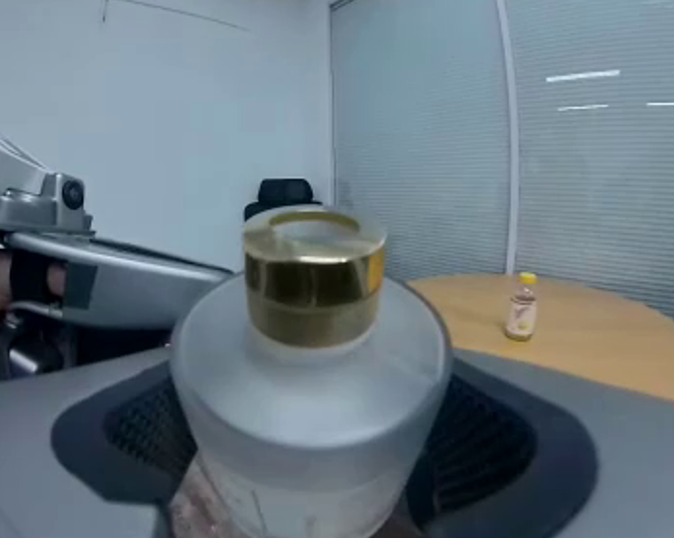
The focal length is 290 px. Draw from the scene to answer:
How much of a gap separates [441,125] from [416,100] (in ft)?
0.662

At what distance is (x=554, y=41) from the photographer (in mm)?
830

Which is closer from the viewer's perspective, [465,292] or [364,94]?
[465,292]

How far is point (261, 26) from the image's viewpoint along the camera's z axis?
1.428 meters

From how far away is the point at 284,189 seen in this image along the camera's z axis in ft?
5.852

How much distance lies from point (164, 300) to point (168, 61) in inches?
67.82

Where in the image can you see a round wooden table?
(618,340)

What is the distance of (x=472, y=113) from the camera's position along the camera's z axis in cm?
117.5

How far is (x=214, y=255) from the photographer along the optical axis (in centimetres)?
165.9

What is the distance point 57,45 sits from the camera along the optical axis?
0.753 metres

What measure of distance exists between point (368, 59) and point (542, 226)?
1305mm

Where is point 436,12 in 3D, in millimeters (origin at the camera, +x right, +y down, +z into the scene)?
(547, -1262, 1094)

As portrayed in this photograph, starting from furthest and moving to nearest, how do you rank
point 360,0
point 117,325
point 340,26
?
1. point 340,26
2. point 360,0
3. point 117,325

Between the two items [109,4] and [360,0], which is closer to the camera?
[109,4]

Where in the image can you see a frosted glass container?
(307, 406)

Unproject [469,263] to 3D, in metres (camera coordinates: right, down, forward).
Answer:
(0.646, -0.011, 1.402)

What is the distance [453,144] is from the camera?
1.285 metres

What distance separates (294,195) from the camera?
5.921 feet

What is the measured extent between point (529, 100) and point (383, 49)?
33.66 inches

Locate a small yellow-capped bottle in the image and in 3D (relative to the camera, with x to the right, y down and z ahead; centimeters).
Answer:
(521, 305), at (45.7, 10.8, 69.0)
